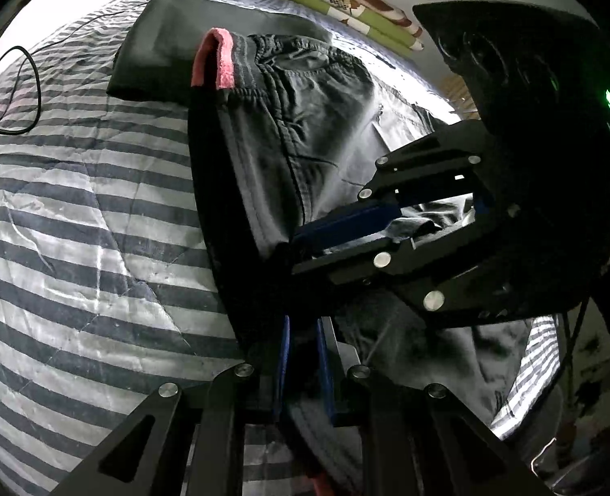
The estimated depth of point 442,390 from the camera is 67mm.
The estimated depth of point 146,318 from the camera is 107mm.
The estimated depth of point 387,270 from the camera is 103mm.
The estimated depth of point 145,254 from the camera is 121mm.
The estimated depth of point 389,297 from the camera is 169mm.
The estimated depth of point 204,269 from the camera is 134mm.
